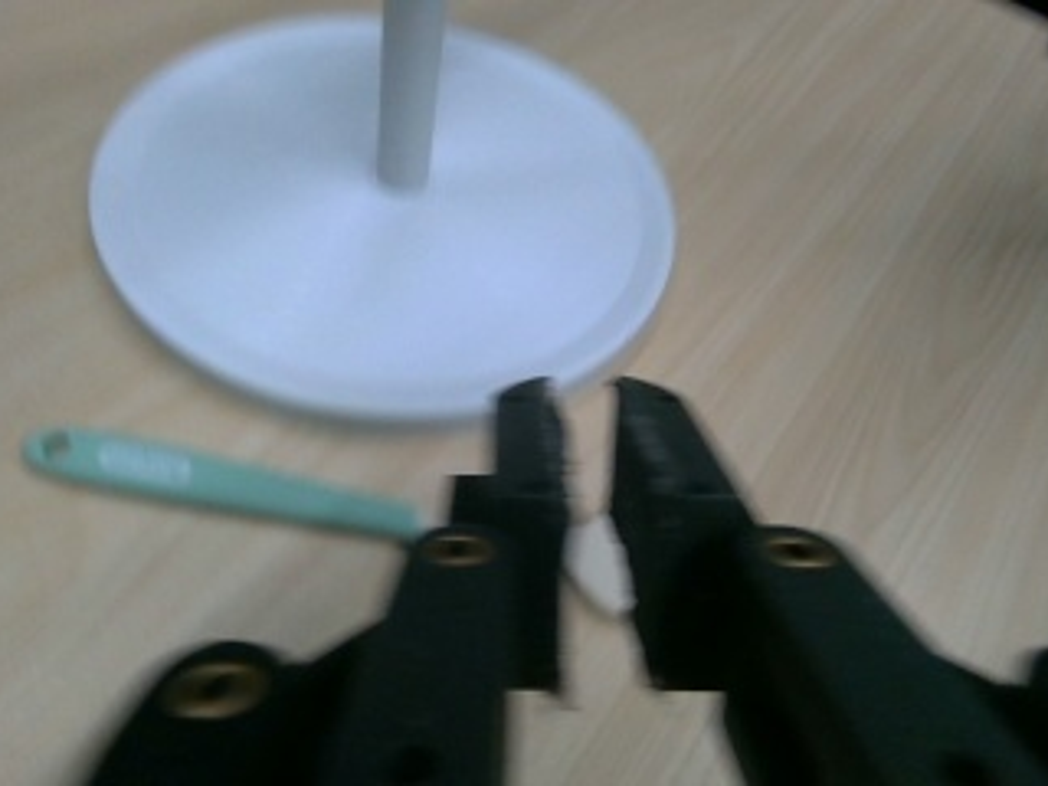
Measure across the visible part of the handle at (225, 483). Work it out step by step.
True size ~ 10.6 cm
Opposite edges: (28, 444), (416, 522)
Apparent size = sqrt((416 - 28)**2 + (522 - 444)**2) = 396 px
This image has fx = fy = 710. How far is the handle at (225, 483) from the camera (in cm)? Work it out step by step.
Distance from the camera = focal length * true size / apparent size = 710 * 10.6 / 396 = 19.0 cm
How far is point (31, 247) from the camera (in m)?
0.233
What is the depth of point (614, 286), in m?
0.254
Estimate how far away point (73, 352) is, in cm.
21.4
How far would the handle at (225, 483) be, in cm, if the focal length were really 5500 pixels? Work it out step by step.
Distance from the camera = focal length * true size / apparent size = 5500 * 10.6 / 396 = 147.2 cm
